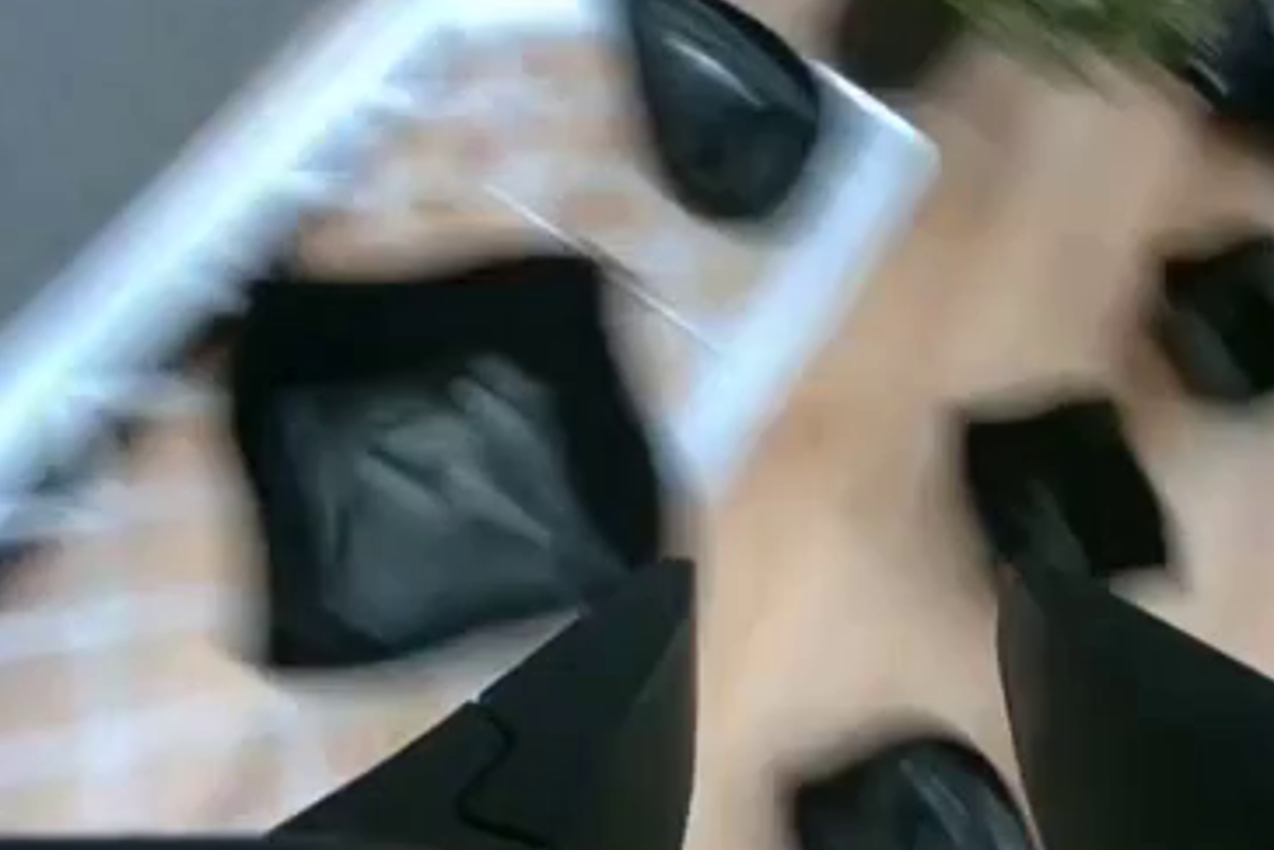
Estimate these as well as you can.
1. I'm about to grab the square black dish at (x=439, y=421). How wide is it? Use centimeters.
roughly 8.4 cm
